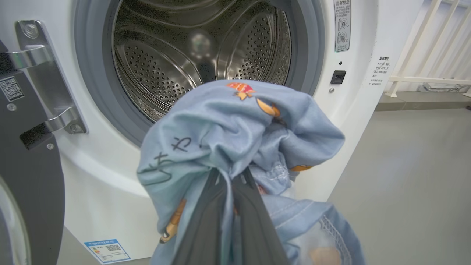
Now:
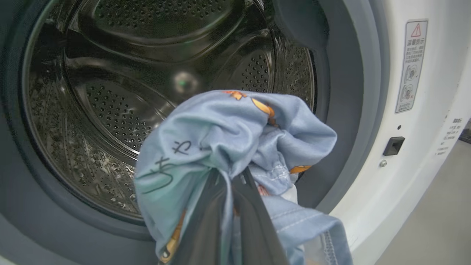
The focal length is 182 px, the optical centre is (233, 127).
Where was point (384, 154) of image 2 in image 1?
[331, 82]
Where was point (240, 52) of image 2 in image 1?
[245, 15]
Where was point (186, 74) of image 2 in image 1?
[201, 36]
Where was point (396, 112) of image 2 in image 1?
[335, 51]
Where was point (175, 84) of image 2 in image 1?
[193, 44]
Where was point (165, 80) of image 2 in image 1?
[184, 41]
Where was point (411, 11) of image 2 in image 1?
out of view
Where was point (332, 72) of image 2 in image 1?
[295, 25]
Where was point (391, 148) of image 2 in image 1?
[336, 79]
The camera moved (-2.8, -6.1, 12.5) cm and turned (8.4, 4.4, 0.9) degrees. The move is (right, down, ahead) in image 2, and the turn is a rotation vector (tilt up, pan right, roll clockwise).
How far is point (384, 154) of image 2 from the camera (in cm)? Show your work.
Match in image 1: (331, 82)
Lens distortion: small
With the camera's turn undone = (331, 82) rotated by (-8.4, -4.4, -0.9) degrees = (311, 109)
Parallax in x = 311 − 384 = -73 px
Pixels from centre = 311 − 233 = 78 px
Depth = (focal length × move right − pixels from centre × move ahead) / parallax = (182 × (-2.8) − 78 × 12.5) / (-73) = (-509.6 − 975) / (-73) = -1484.6 / (-73) = 20.3 cm
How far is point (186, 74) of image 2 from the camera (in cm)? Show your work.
Match in image 1: (201, 36)
Lens distortion: small
With the camera's turn undone = (201, 36) rotated by (-8.4, -4.4, -0.9) degrees = (188, 67)
Parallax in y = 67 − 74 = -7 px, too small to triangulate
Depth by eye ≈ 42.4 cm
